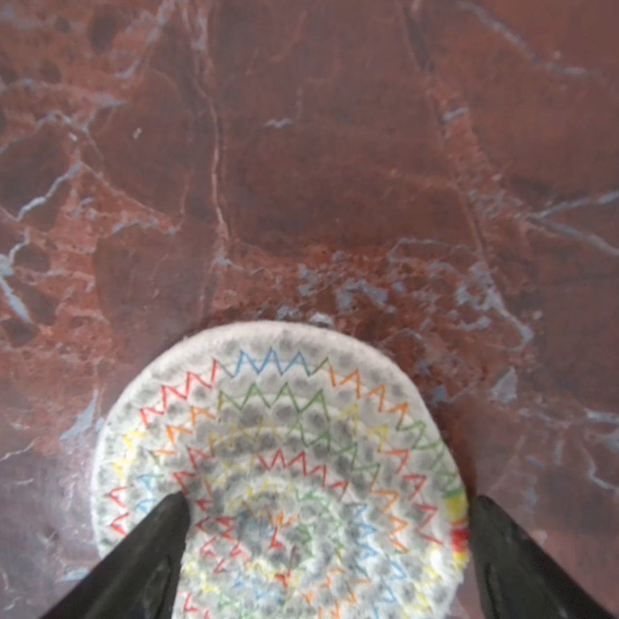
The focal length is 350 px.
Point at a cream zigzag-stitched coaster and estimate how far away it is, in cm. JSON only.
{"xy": [271, 418], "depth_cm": 8.9}
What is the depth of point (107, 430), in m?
0.094
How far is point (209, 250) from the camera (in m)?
0.090
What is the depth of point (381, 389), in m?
0.086
